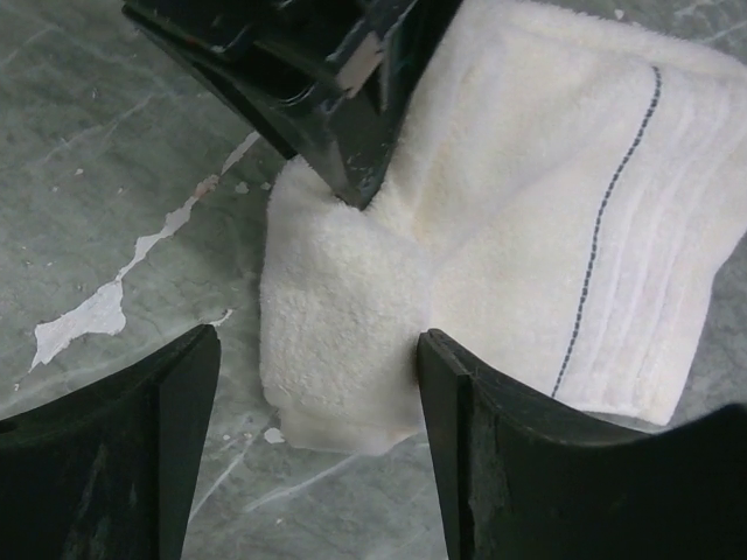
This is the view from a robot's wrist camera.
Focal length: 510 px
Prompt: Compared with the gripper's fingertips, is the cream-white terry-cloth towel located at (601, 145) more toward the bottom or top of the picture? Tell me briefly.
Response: The cream-white terry-cloth towel located at (601, 145) is closer to the top edge than the gripper's fingertips.

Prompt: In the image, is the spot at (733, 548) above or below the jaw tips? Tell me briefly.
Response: The spot at (733, 548) appears below the jaw tips in the image.

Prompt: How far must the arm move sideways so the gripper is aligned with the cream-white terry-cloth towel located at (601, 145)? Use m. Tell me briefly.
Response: Something like 0.105 m right.

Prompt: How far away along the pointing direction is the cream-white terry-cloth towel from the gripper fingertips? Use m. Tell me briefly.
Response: Roughly 0.078 m.

